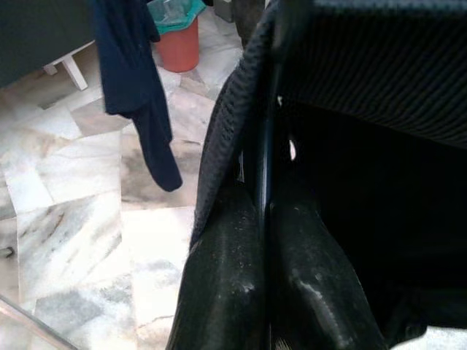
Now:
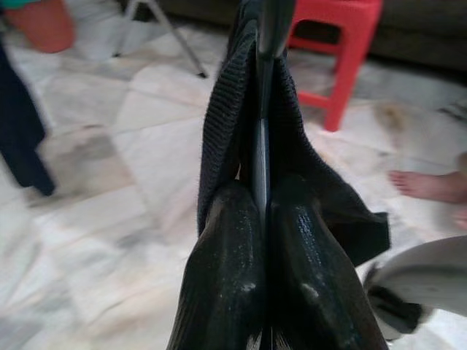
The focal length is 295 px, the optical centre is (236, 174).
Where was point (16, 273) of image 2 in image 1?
[96, 256]
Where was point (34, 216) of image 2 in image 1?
[123, 210]
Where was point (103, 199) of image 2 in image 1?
[182, 212]
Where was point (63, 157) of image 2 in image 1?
hidden
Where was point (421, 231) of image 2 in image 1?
out of view
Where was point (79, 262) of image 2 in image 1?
[147, 264]
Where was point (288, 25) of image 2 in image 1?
on the gripper
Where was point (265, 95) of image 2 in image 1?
on the gripper
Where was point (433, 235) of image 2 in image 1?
out of view
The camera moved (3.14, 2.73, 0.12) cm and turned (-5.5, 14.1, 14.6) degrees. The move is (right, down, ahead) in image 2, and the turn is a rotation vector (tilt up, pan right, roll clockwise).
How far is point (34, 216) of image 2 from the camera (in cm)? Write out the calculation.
In image 1: (123, 210)
Lens distortion: small
Corrected for the turn = (123, 210) rotated by (5.5, -14.1, -14.6) degrees = (43, 225)
Parallax in x = 43 - 34 = 9 px, too small to triangulate
Depth: about 86.8 cm
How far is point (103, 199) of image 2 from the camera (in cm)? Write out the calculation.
In image 1: (182, 212)
Lens distortion: small
Corrected for the turn = (182, 212) rotated by (5.5, -14.1, -14.6) degrees = (112, 208)
Parallax in x = 112 - 103 = 9 px, too small to triangulate
Depth: about 89.7 cm
